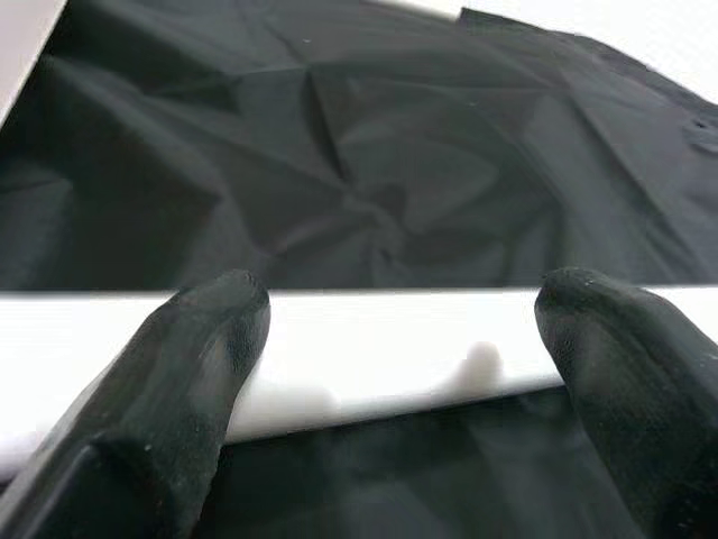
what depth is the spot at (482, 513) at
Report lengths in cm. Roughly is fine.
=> About 12 centimeters.
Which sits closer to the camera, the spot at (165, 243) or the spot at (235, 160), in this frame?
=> The spot at (165, 243).
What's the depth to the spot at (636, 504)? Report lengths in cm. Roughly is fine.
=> About 7 centimeters.
